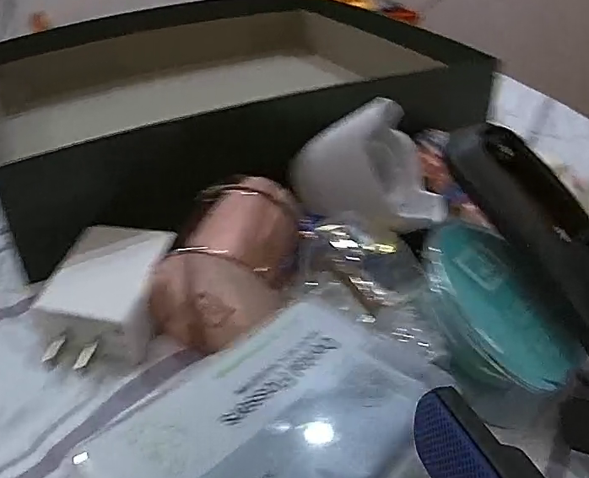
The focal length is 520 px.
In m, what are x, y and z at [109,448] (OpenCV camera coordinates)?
(-0.041, 0.049, 0.107)

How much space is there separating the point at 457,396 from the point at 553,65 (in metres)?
2.10

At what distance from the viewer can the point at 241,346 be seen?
13.6cm

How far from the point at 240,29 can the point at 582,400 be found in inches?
15.63

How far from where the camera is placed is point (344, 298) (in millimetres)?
174

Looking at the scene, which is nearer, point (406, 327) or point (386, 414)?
point (386, 414)

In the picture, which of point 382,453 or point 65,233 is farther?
point 65,233

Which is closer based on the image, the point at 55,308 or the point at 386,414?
the point at 386,414

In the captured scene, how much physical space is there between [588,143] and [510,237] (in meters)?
0.23

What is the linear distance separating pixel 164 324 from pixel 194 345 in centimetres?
1.3

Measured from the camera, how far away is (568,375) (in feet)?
0.47

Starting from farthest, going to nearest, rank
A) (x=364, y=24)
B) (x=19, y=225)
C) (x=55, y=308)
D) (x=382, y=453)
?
(x=364, y=24) → (x=19, y=225) → (x=55, y=308) → (x=382, y=453)

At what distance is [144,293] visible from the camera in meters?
0.17

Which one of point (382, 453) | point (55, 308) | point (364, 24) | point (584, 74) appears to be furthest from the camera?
point (584, 74)

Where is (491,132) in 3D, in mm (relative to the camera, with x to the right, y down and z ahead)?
(72, -37, 174)

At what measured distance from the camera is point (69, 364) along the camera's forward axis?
0.16 m

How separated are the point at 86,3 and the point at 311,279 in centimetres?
138.0

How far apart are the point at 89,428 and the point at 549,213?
0.16m

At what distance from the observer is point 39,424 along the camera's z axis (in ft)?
0.47

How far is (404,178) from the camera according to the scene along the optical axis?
0.23 meters

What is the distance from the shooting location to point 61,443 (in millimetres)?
138

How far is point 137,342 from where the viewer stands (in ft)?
0.55

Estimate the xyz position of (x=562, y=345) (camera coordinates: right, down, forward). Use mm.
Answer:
(88, 33, 150)
